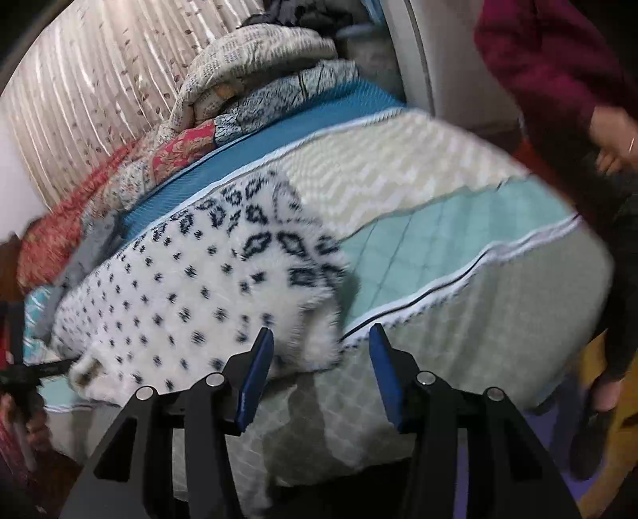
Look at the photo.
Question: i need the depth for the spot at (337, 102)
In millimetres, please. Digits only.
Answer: 574

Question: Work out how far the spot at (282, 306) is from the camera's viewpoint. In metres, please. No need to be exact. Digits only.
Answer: 0.14

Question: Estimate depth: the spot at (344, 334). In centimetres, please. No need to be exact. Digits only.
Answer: 16

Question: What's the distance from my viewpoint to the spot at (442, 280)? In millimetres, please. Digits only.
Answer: 158

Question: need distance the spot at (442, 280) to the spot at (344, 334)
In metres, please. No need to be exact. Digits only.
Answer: 0.08

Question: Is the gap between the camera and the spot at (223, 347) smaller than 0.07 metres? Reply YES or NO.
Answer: NO

